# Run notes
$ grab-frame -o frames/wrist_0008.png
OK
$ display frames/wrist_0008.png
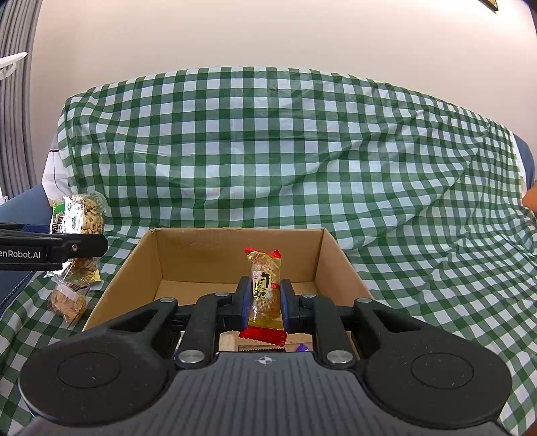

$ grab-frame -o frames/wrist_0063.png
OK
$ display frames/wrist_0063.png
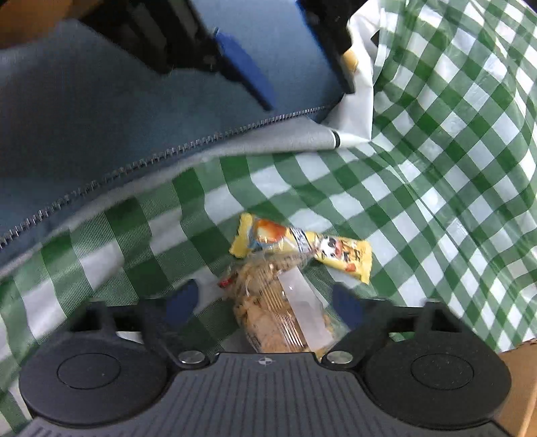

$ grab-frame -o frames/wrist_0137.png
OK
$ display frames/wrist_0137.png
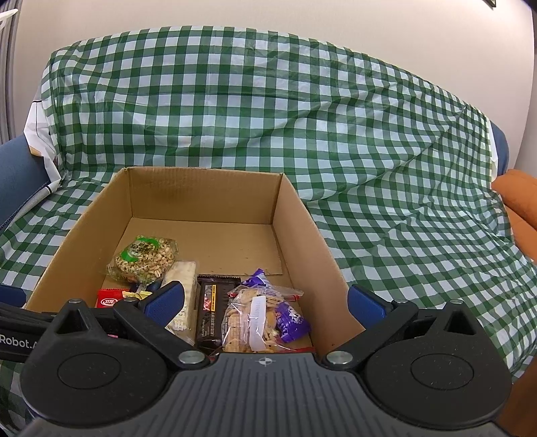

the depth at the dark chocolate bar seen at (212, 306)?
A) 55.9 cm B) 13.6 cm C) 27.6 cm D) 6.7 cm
C) 27.6 cm

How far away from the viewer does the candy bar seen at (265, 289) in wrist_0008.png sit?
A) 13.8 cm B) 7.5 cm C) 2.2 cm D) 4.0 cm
A) 13.8 cm

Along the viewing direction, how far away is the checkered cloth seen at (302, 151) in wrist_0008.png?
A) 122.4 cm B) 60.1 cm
B) 60.1 cm

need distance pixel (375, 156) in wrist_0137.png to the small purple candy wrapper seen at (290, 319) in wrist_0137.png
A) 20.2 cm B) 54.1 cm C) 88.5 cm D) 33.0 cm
B) 54.1 cm

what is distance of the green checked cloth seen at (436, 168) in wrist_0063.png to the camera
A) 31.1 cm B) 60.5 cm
A) 31.1 cm

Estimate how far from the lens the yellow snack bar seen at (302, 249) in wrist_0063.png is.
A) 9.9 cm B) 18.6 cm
B) 18.6 cm

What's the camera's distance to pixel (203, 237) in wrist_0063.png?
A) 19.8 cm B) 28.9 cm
A) 19.8 cm

